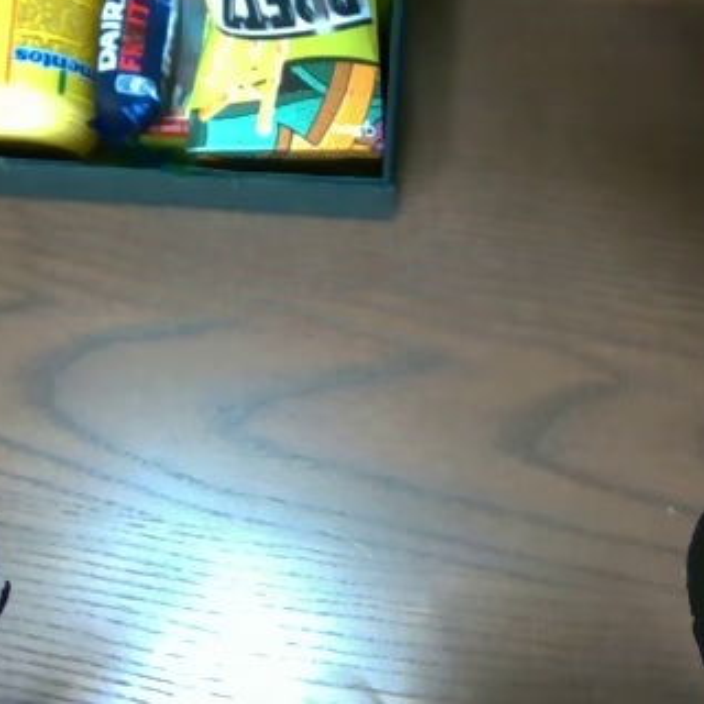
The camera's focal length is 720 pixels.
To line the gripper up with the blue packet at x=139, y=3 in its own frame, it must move 0.062 m up.
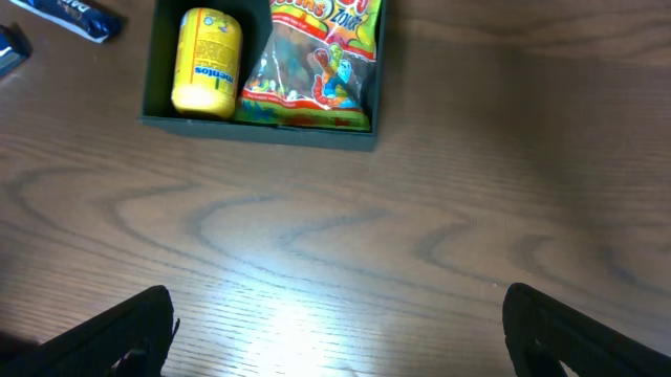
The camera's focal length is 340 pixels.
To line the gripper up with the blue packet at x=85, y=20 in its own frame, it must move 0.084 m up.
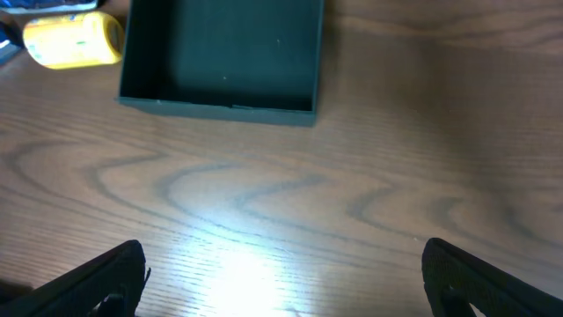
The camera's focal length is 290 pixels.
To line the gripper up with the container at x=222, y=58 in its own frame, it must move 0.036 m up.
